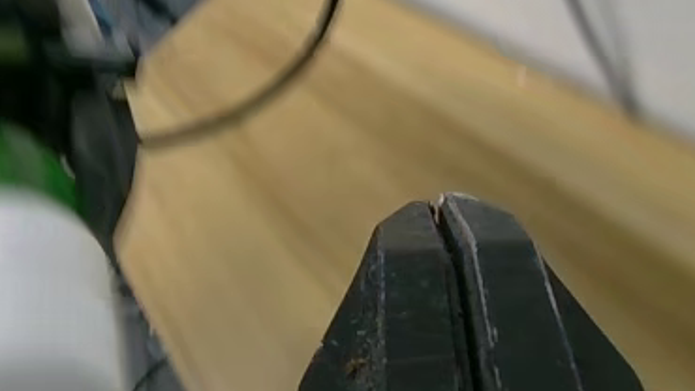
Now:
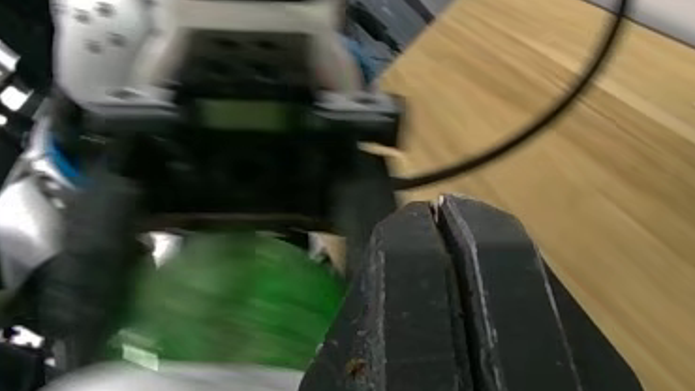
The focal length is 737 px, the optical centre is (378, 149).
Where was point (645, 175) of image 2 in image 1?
[391, 132]
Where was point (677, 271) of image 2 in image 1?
hidden
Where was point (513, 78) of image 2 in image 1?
[280, 47]
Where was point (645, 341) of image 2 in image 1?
hidden
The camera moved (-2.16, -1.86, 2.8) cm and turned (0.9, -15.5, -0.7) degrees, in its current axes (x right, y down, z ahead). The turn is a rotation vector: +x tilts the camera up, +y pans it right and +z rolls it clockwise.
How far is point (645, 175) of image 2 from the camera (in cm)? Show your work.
Match in image 1: (391, 132)
Lens distortion: small
Corrected for the turn = (391, 132) rotated by (-0.9, 15.5, 0.7) degrees = (597, 145)
Shift in x = 597 - 645 = -48 px
Pixels from centre = 597 - 378 = 219 px
Depth = (focal length * move right - pixels from centre * move ahead) / shift = (737 * (-2.16) - 219 * 2.8) / (-48) = (-1591.92 - 613.2) / (-48) = -2205.12 / (-48) = 45.9 cm
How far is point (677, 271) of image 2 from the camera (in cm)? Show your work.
Match in image 1: hidden, so can't triangulate
Estimated depth ~ 39.5 cm
